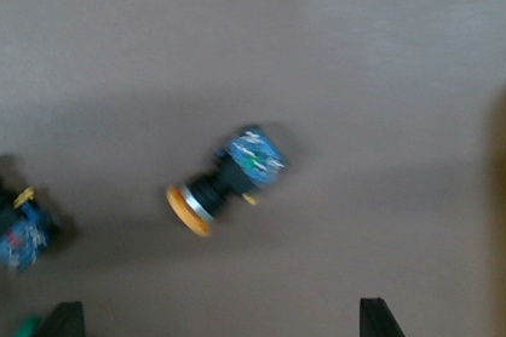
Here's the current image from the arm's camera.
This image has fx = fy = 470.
Wrist image vertical direction from the gripper's centerline for the yellow button located at [226, 175] - Up.
axial distance tip to the yellow button located at [226, 175] - 14.7 centimetres.
